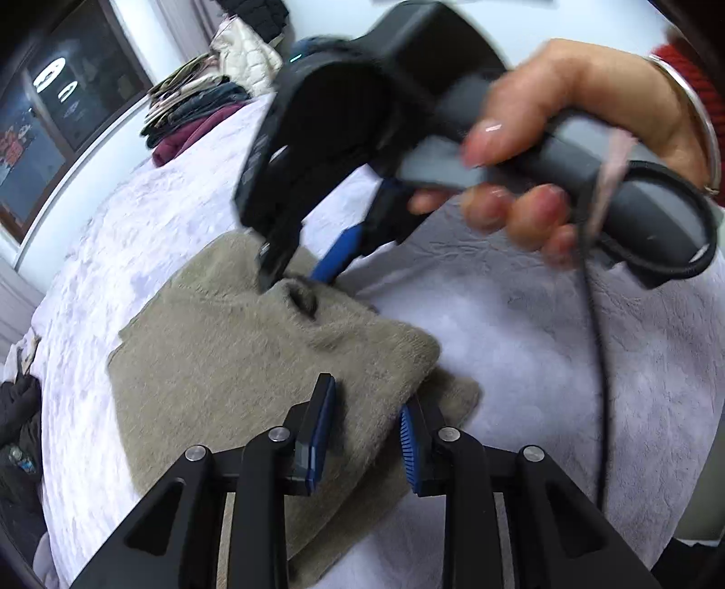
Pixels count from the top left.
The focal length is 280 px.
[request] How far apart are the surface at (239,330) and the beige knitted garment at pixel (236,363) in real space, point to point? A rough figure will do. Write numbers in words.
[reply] Two centimetres
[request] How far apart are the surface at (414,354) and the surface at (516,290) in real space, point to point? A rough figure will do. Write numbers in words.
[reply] Eight centimetres
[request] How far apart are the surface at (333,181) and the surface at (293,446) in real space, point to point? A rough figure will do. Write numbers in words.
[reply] Eleven centimetres
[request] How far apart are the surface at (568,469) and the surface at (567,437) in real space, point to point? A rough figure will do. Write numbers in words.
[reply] Two centimetres
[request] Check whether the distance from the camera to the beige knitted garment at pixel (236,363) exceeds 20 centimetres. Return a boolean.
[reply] False
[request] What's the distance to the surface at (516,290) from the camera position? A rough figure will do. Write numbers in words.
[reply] Fifteen centimetres
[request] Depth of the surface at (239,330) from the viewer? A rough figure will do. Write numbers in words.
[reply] Sixteen centimetres
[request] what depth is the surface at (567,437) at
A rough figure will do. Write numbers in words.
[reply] Ten centimetres
